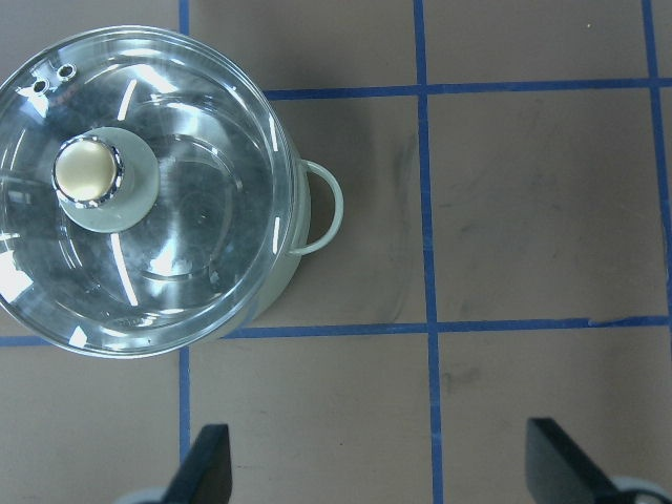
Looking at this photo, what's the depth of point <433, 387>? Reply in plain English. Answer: It's roughly 46.8 centimeters from the lens.
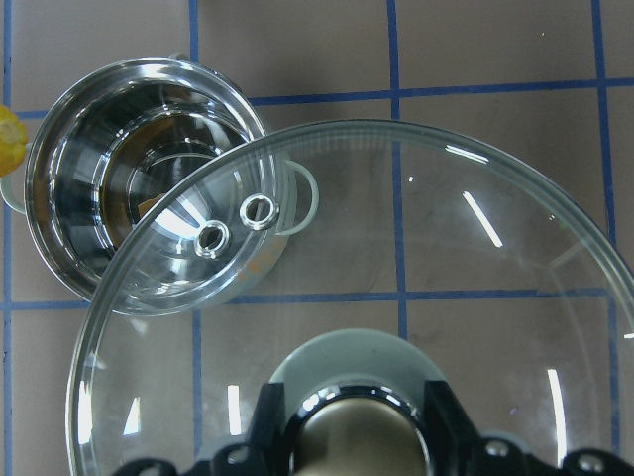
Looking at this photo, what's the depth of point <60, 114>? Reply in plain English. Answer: It's roughly 42.5 centimeters from the lens.
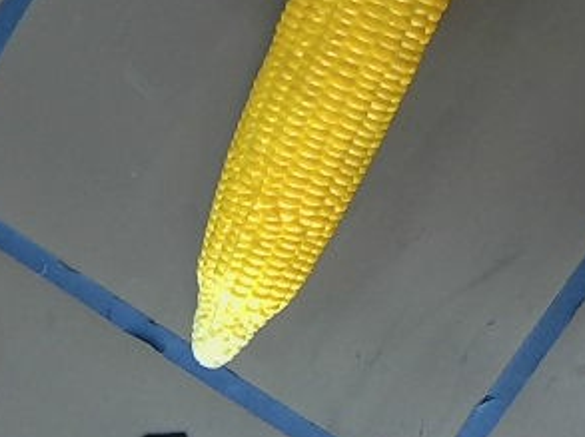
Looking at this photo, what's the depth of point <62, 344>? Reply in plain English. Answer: It's roughly 38.2 centimeters from the lens.
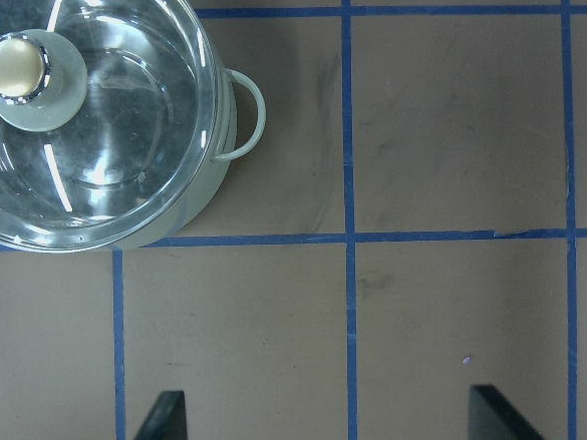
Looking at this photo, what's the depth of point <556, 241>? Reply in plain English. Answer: It's roughly 48.9 centimeters from the lens.
